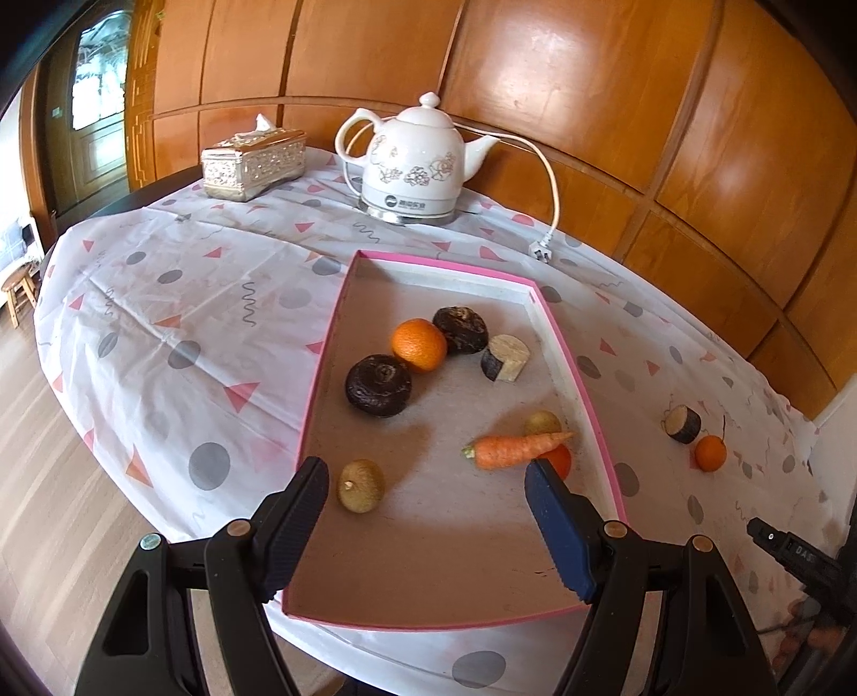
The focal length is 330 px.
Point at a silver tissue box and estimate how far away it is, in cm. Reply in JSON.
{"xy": [248, 163], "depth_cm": 37.8}
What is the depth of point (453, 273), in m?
0.315
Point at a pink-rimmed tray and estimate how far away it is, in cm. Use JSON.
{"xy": [450, 549], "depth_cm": 16.0}
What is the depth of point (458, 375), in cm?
24.8
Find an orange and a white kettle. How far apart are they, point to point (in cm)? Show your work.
Orange: at (418, 341), depth ≈ 21.8 cm
White kettle: at (418, 163), depth ≈ 36.3 cm
Difference in the image plane ≈ 25.1 cm
Depth difference = 36.3 - 21.8 = 14.5 cm
Straight-line distance = sqrt(difference in the image plane^2 + depth difference^2) = sqrt(25.1^2 + 14.5^2) = 29.0 cm
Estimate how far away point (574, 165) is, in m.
0.412
